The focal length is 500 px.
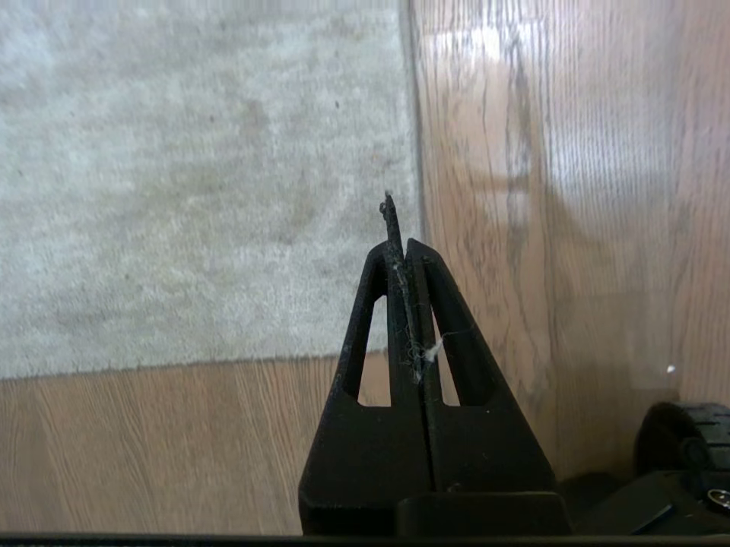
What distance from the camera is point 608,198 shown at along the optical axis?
53.2 centimetres

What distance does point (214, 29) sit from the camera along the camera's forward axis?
504 mm

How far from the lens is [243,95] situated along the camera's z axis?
515 millimetres

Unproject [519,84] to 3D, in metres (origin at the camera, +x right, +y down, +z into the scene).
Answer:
(0.161, -0.196, 0.515)

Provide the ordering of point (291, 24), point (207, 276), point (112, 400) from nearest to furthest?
point (291, 24) < point (207, 276) < point (112, 400)

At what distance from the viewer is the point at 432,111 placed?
523 millimetres

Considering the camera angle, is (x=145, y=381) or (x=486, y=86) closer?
(x=486, y=86)

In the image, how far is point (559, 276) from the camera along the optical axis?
549 millimetres

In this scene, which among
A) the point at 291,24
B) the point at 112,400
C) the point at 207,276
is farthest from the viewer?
the point at 112,400

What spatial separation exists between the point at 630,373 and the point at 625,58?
345mm

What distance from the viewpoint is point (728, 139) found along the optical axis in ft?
1.70

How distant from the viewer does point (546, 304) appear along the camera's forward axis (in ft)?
1.82

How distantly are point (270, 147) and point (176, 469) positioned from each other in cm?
41.1

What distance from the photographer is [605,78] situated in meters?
0.51

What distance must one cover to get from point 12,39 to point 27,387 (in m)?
0.40

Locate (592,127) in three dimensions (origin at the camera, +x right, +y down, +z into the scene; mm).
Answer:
(239, -154, 520)

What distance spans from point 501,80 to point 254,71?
10.09 inches

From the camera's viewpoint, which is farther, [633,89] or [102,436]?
[102,436]

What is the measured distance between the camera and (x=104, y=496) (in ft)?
2.03

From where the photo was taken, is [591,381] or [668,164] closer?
[668,164]

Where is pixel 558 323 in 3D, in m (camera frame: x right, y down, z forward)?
(0.219, 0.057, 0.559)

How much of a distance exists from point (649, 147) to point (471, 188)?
0.629 feet

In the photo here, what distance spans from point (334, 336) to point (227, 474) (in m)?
0.24
